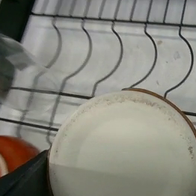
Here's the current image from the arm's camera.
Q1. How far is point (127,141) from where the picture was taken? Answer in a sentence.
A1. The depth of point (127,141) is 4.7 inches.

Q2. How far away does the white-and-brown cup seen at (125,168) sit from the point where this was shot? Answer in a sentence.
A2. The estimated depth of the white-and-brown cup seen at (125,168) from the camera is 4.6 inches.

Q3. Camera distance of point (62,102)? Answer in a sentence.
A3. The scene depth at point (62,102) is 12.6 inches.

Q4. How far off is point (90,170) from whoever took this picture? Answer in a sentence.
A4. Looking through the camera, point (90,170) is about 4.8 inches away.

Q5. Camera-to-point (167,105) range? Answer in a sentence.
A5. Measured from the camera, point (167,105) is 4.8 inches away.

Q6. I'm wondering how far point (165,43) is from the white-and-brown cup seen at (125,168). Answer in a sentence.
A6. The distance of the white-and-brown cup seen at (125,168) from point (165,43) is about 8.9 inches.

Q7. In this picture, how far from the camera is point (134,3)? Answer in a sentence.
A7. Looking through the camera, point (134,3) is about 13.5 inches away.

